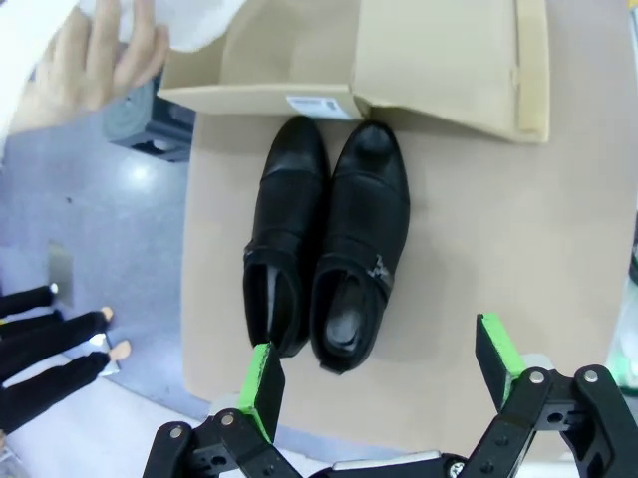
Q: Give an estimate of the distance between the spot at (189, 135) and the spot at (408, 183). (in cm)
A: about 108 centimeters
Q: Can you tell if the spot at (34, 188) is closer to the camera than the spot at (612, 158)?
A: nope
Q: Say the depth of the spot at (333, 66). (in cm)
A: about 41 centimeters
